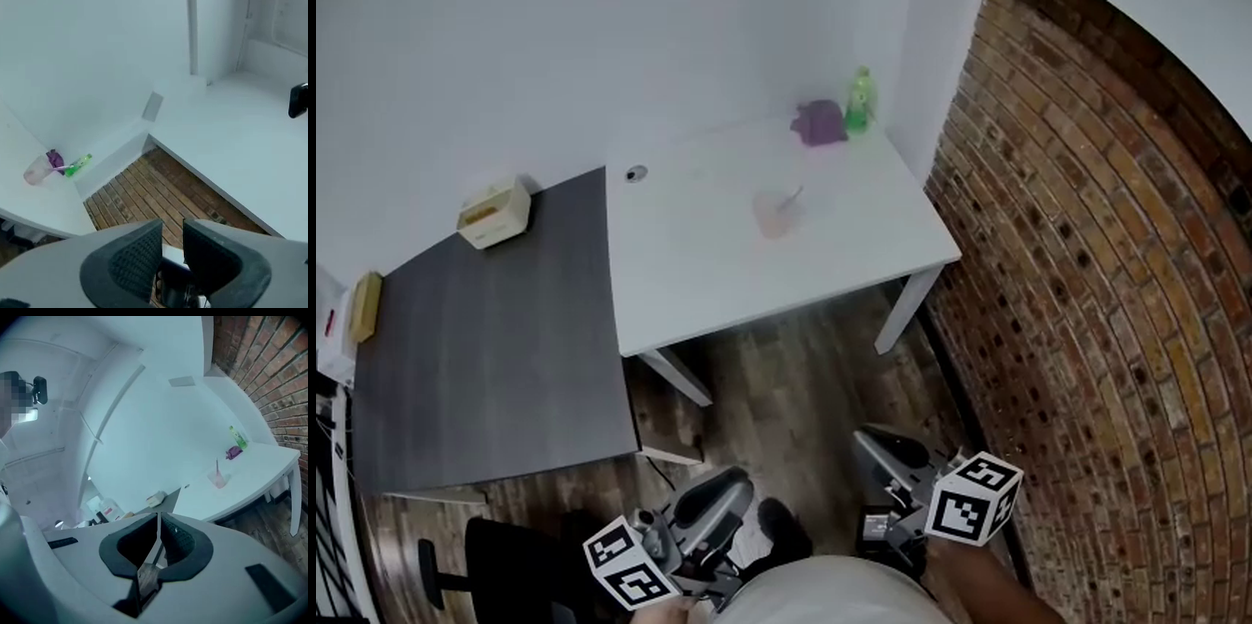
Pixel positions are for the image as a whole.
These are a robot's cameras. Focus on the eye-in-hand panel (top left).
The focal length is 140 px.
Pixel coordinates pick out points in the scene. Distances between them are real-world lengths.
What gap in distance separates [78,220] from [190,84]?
4.049 ft

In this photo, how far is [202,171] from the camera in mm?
829

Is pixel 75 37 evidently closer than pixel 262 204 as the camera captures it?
Yes

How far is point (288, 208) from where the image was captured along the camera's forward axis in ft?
1.84

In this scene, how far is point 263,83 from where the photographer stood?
129.9cm

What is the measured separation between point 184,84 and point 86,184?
3.639 ft

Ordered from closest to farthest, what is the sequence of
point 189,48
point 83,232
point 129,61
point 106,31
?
1. point 83,232
2. point 106,31
3. point 129,61
4. point 189,48

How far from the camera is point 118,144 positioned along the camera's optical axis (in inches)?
40.20

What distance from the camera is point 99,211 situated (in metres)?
0.94

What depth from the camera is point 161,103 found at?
102.1cm

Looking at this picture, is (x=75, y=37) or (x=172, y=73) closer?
(x=75, y=37)

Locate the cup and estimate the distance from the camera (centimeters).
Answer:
(40, 169), 42.6 centimeters

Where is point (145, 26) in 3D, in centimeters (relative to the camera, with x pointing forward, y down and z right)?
(72.0, -81.4, -7.0)

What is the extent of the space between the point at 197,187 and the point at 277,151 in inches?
25.10

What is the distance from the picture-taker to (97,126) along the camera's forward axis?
3.123ft

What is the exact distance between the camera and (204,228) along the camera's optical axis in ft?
0.29

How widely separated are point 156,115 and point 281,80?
5.478 ft

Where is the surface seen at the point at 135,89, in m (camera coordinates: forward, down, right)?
(0.981, -0.467, -0.139)
